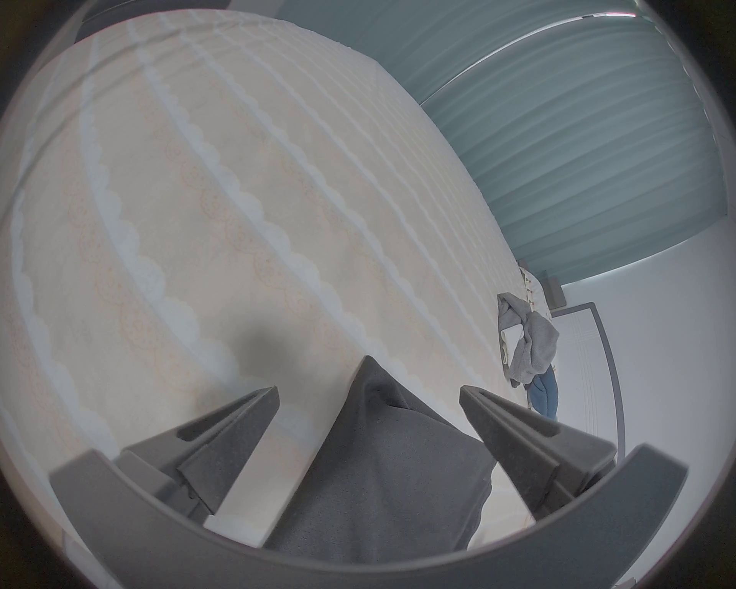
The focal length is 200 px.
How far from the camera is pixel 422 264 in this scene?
0.789 ft

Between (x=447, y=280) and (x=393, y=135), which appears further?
(x=393, y=135)

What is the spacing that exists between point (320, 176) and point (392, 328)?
0.515ft

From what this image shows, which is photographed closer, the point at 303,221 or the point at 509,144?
the point at 303,221

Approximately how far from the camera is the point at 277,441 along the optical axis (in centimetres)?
9.2

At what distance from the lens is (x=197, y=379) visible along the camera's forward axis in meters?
0.077

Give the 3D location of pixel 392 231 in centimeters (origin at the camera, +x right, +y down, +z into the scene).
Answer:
(2.9, -7.2, 21.7)

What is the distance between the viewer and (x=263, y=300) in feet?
0.368

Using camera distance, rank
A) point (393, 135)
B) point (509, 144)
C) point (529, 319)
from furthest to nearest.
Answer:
point (509, 144) > point (529, 319) > point (393, 135)

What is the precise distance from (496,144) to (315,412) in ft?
5.011

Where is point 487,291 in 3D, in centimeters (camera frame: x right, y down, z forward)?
(26.9, -0.8, 40.4)

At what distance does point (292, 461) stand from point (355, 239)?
0.572ft

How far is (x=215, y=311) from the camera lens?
3.64 inches

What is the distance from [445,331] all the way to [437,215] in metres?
0.206

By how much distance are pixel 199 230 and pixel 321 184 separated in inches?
4.41

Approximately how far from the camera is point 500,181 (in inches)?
41.06

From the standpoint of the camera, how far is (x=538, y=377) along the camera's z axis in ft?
1.584

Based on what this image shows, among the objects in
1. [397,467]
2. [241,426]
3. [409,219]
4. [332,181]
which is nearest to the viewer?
[241,426]

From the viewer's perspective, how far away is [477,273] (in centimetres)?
38.6

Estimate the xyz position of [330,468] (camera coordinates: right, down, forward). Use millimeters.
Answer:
(-23, 110, 100)

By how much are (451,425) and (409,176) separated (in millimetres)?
365

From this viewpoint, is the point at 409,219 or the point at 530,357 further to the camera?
the point at 530,357

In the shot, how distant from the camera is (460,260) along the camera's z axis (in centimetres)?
33.6
